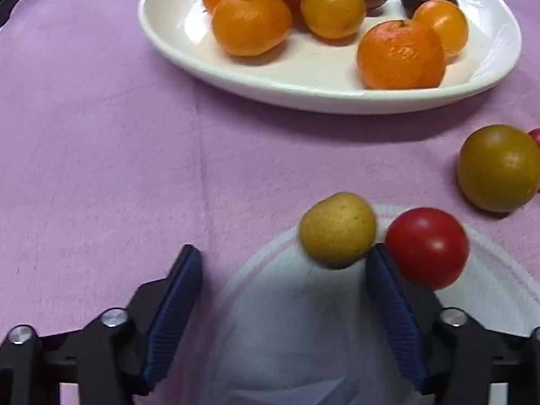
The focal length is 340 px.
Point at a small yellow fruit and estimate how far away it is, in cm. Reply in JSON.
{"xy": [338, 229], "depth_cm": 10.9}
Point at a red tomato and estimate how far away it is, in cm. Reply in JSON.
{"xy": [427, 248], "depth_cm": 10.1}
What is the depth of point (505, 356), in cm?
6.1
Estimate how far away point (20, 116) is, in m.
0.175
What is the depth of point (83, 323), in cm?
10.7
